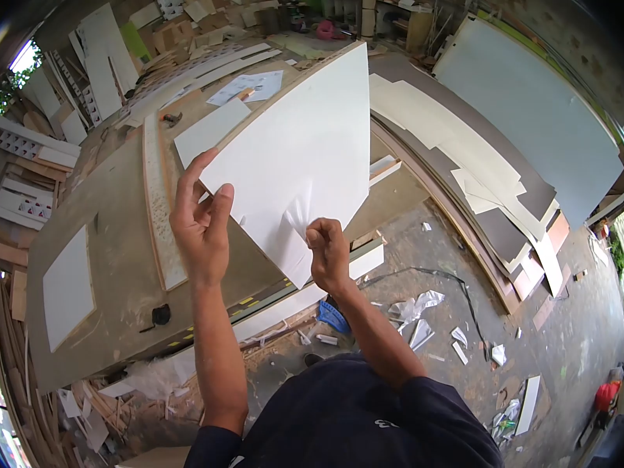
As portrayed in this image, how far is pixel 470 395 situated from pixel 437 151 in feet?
5.758

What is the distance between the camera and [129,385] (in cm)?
102.9

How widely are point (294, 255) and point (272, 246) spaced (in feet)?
0.318

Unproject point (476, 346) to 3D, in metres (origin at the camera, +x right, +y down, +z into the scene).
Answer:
(1.052, 0.689, 1.140)

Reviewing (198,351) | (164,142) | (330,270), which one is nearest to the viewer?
(198,351)

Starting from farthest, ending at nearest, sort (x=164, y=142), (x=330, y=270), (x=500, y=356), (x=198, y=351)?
(x=500, y=356) → (x=164, y=142) → (x=330, y=270) → (x=198, y=351)

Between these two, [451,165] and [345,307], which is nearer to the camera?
[345,307]

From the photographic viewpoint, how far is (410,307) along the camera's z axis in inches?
50.25

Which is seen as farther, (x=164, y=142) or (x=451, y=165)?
(x=451, y=165)

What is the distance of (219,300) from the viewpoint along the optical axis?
286 millimetres

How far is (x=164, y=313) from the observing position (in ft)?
2.062

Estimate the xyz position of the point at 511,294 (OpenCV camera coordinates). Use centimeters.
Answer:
(138.2, 38.6, 120.2)

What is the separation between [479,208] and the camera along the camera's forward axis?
4.715ft

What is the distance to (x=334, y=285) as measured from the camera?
1.250 ft

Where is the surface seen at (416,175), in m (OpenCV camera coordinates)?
(0.755, -0.433, 1.607)

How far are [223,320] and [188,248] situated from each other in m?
0.118

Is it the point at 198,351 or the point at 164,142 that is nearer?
the point at 198,351

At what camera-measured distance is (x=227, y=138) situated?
24.1 cm

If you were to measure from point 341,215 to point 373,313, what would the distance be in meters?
0.300

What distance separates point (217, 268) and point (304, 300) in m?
1.123

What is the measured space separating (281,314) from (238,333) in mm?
282

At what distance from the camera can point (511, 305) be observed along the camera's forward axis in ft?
3.866

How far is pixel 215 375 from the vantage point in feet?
0.923
